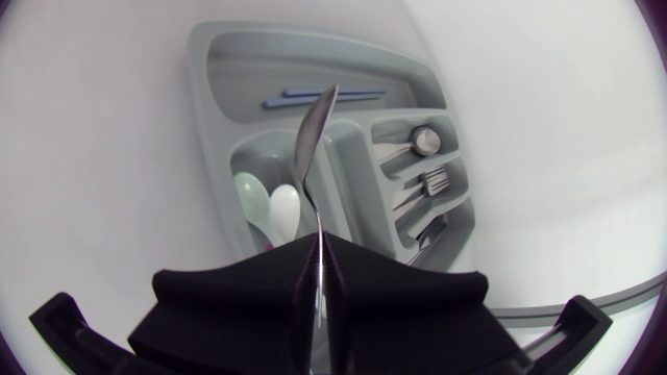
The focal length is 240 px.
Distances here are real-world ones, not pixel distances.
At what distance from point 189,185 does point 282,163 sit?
0.071 m

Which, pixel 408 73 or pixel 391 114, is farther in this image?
pixel 408 73

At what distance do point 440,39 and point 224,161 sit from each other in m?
0.672

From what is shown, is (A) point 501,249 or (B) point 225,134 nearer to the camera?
(B) point 225,134

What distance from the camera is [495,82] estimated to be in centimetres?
46.3

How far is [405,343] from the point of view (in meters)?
0.034

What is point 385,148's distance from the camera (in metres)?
0.275

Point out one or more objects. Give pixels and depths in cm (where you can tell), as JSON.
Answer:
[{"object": "spoon", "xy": [314, 136]}, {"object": "blue stick", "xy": [311, 99]}, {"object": "organizer", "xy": [314, 52], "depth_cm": 20.3}]

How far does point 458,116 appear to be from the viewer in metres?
0.571

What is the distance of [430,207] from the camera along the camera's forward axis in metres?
0.296

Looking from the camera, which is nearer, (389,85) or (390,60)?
(390,60)

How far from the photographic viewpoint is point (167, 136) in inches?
5.15

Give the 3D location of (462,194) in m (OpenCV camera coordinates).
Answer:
(0.206, 0.028, 0.311)

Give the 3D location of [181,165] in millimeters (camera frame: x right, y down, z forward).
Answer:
(-93, -7, 135)

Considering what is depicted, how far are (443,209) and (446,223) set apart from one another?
0.281ft

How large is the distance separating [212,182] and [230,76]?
94 millimetres

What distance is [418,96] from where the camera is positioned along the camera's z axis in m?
0.359

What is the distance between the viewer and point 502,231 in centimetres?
54.6
